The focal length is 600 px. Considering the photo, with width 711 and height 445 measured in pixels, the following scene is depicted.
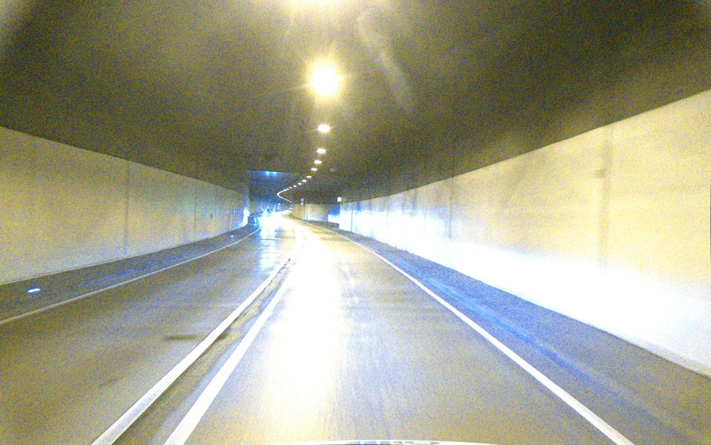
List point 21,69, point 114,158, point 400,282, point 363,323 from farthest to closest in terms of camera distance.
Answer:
point 114,158 → point 400,282 → point 21,69 → point 363,323

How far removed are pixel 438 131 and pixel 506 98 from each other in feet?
25.7

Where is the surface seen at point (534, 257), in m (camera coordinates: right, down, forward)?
(3.15, 0.67, 10.87)

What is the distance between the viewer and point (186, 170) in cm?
2486

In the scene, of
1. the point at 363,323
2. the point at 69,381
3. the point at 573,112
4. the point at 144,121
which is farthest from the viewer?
the point at 144,121

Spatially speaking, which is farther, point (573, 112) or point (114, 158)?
point (114, 158)

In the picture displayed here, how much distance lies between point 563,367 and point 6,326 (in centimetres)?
765

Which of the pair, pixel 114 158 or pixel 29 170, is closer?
pixel 29 170

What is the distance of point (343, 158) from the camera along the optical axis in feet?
125

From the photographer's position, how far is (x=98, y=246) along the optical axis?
15172 millimetres

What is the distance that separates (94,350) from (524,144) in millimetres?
8285

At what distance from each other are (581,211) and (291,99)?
11.1 metres

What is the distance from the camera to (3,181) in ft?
35.0

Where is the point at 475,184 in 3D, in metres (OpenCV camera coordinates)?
(2.95, -0.85, 15.46)

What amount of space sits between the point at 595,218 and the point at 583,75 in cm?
208

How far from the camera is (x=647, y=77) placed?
704cm

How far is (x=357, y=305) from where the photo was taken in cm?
1044

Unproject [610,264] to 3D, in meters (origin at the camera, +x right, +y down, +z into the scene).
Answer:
(3.30, 0.58, 7.92)

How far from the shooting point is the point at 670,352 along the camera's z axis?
6.44m

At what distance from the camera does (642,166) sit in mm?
7146

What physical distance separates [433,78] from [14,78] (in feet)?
30.6

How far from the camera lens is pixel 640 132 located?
7216 millimetres

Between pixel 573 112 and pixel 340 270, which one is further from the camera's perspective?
pixel 340 270
